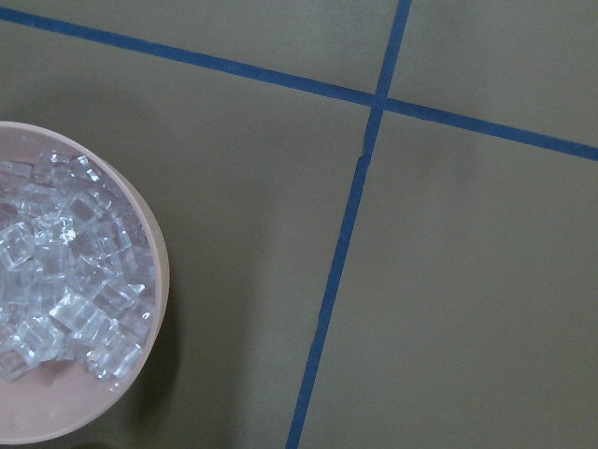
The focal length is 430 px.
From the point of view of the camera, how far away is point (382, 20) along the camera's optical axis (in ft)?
1.124

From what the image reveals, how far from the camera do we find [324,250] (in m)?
0.354

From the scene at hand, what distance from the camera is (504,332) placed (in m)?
0.352

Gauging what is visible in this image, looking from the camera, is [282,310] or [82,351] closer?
[82,351]

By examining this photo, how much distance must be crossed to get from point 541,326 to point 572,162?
0.135 metres

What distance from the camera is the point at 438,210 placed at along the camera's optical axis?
34.9 centimetres

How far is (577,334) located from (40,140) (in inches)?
16.72

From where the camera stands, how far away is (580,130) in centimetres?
34.2

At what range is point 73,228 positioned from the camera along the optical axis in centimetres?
30.6

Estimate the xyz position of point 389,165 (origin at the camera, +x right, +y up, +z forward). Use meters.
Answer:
(0.072, 0.047, 0.348)

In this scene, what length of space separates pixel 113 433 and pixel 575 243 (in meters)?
0.414

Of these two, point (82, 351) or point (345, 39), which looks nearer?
point (82, 351)

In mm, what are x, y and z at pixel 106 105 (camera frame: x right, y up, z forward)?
(-158, 96, 353)

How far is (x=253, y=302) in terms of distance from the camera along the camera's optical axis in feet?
1.174

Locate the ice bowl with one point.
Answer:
(154, 308)

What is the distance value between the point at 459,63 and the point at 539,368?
255 millimetres

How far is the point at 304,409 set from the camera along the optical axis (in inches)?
14.22
